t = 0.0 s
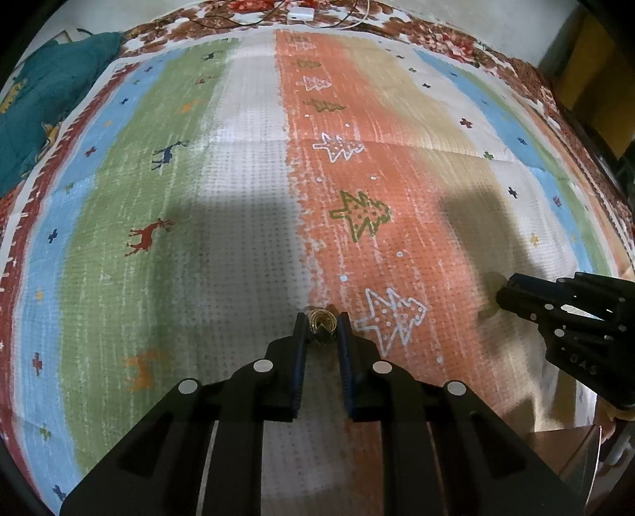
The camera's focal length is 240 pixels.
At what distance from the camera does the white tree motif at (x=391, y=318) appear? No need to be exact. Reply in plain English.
Roughly 130mm.

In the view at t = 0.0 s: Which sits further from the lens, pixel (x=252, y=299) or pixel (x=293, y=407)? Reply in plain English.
Pixel (x=252, y=299) is more distant.

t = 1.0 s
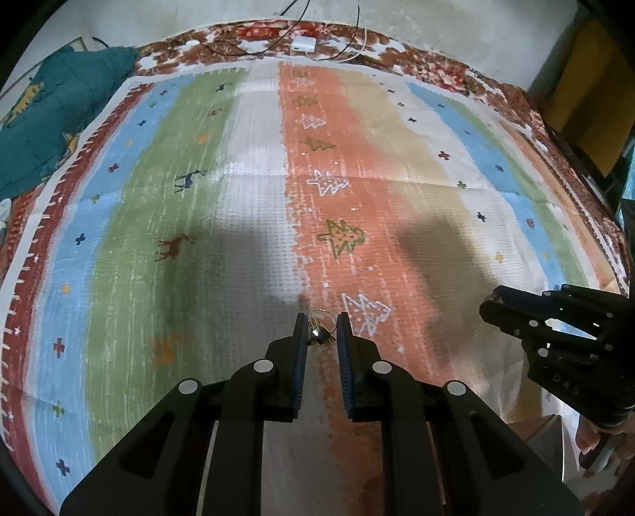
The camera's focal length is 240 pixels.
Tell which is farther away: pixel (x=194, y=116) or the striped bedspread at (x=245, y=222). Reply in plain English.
The farther one is pixel (x=194, y=116).

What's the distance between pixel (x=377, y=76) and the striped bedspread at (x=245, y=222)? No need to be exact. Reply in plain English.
Around 537mm, point to point.

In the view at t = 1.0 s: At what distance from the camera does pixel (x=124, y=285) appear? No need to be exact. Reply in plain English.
I'd estimate 151mm.

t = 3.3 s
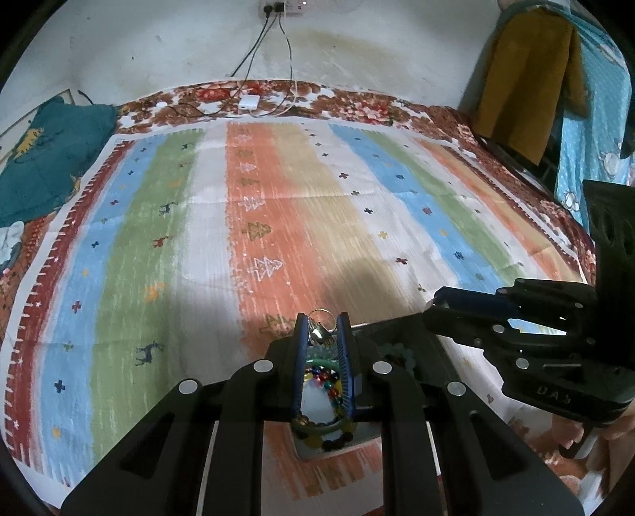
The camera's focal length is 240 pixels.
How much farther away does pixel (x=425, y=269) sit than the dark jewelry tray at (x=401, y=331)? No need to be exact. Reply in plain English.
Pixel (x=425, y=269) is 116mm farther back.

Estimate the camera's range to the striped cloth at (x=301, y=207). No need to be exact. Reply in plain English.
Looks like 391mm.

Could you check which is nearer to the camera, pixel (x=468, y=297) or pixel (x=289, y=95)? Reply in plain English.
Pixel (x=468, y=297) is closer.

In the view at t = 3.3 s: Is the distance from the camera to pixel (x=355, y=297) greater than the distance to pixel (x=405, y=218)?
no

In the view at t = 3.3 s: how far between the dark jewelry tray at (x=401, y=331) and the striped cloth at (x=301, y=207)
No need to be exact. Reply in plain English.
About 255mm.

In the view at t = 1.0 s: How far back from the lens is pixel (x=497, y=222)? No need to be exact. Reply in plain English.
260mm, roughly.

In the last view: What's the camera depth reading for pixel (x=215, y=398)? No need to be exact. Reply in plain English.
I'd estimate 66mm.

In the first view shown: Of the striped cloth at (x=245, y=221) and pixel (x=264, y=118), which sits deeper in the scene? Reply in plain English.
It's pixel (x=264, y=118).

